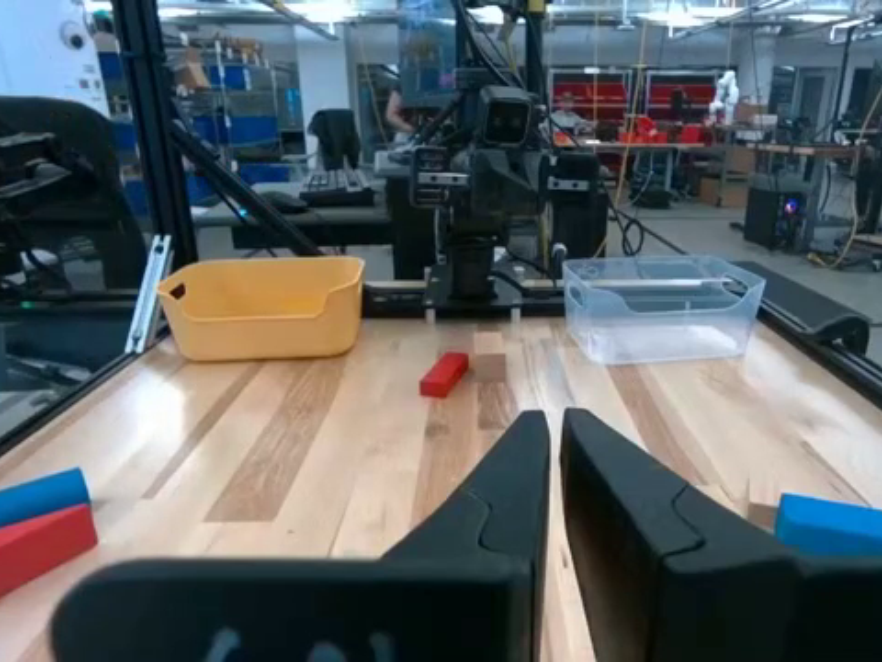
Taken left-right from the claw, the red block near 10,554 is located 27 centimetres left.
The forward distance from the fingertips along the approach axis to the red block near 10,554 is 16 centimetres.
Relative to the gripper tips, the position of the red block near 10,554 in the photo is lower.
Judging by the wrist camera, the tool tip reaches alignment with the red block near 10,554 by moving down.
